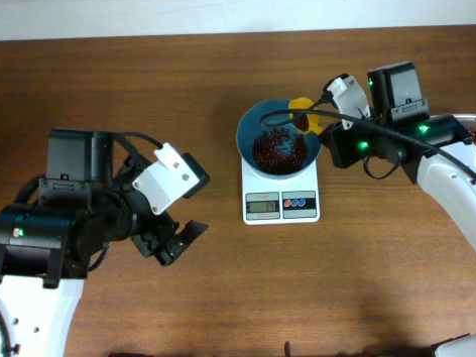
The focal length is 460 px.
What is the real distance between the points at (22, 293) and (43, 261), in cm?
3.1
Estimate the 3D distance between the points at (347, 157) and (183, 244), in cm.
28.8
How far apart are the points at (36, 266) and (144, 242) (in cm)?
18.2
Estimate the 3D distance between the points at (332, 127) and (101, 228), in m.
0.399
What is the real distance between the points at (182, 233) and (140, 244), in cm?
5.3
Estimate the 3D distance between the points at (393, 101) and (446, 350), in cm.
35.1
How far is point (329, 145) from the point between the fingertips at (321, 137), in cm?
2.9
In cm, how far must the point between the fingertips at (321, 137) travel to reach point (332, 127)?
7.8
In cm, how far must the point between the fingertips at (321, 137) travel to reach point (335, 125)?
8.6
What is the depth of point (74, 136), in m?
0.449
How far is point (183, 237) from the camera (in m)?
0.574
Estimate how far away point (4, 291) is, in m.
0.388
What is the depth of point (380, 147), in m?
0.650
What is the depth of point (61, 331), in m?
0.407
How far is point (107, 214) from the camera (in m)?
0.495
